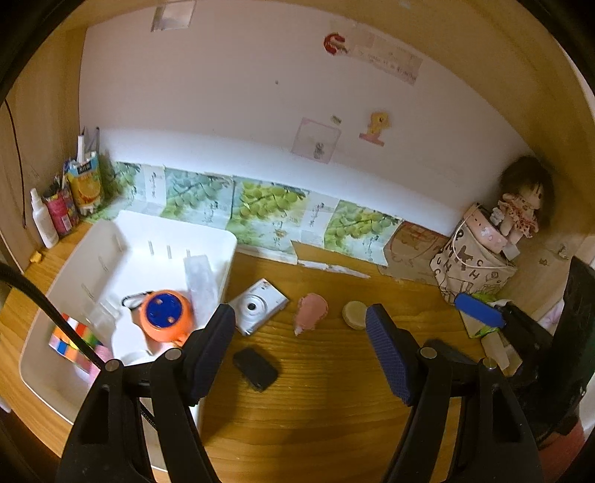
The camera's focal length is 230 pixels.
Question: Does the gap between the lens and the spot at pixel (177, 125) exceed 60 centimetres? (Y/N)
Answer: N.

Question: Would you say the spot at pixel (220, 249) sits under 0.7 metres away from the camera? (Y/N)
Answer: Y.

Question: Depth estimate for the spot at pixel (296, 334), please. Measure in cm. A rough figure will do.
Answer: 33

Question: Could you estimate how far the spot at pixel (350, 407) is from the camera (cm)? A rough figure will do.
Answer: 26

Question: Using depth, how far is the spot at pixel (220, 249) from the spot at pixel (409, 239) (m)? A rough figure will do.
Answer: 0.43

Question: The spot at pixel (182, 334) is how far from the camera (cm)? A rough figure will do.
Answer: 25

